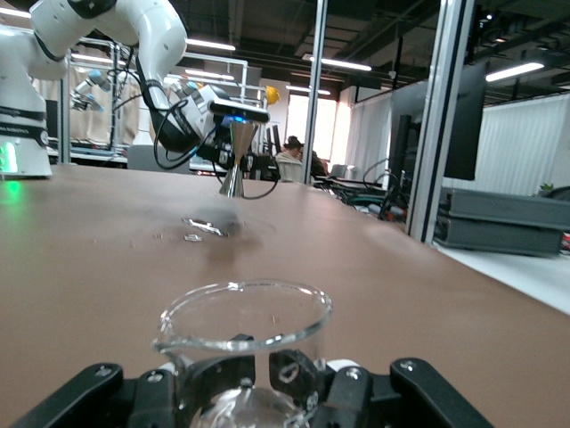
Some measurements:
farther from lens, the point at (236, 377) or the point at (470, 193):
point at (470, 193)
depth reading for the point at (136, 196) (cm):
89.6
Euclidean the cup @ (242, 343)–the point at (236, 377) (cm):
1.0
the cup @ (242, 343) distance from lens (cm):
10.3
